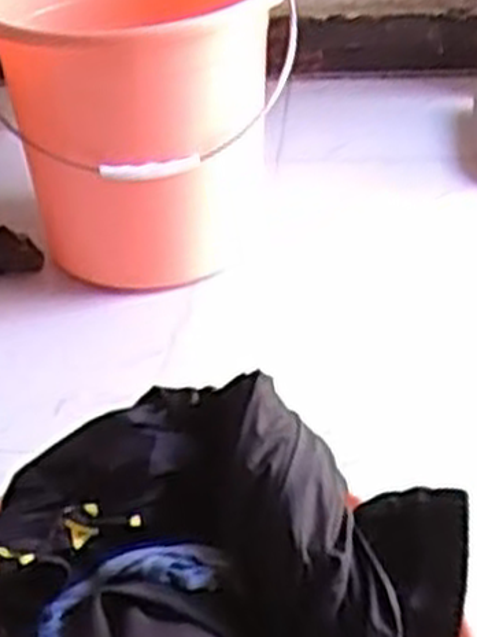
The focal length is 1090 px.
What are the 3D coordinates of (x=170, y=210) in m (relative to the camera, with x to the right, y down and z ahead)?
(-0.072, -0.114, 1.154)

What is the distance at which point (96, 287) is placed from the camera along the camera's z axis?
123.9cm

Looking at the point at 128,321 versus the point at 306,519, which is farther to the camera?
the point at 128,321

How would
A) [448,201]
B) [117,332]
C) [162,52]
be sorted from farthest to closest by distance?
[448,201] → [117,332] → [162,52]

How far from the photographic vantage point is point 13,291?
1243mm

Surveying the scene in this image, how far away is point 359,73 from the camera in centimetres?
158.8

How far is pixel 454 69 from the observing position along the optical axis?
1578mm

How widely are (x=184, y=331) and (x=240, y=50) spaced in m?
0.29

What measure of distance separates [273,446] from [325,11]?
103.0 centimetres

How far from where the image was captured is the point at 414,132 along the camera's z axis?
1.42 m

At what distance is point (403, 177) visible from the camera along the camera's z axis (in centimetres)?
132.5

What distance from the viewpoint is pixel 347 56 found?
5.216 feet

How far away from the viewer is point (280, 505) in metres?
0.62

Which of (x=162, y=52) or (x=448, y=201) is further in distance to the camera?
(x=448, y=201)

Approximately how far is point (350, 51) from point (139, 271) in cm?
55.9

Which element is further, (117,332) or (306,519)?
(117,332)

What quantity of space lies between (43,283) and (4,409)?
234mm

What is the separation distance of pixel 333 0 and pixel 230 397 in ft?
3.24

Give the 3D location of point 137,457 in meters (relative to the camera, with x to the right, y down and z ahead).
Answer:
(-0.060, 0.082, 0.649)

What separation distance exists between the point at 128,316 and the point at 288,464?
0.57 metres

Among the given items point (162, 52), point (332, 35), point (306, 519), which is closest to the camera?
point (306, 519)

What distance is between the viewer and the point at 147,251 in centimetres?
120.5

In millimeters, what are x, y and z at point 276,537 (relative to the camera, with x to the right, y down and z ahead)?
(21, 124, 634)
